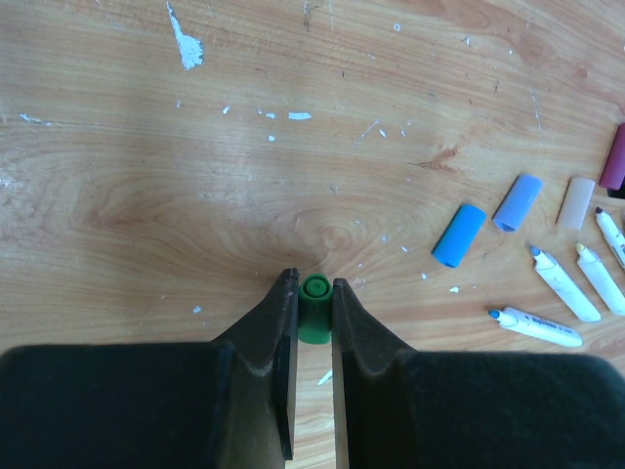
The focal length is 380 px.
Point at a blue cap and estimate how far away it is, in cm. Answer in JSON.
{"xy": [456, 239], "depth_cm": 18.2}
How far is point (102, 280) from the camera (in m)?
0.120
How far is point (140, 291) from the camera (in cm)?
12.6
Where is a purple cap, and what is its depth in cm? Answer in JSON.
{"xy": [608, 176], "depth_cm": 24.1}
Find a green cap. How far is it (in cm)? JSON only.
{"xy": [315, 290], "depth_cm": 13.0}
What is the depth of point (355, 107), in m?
0.147
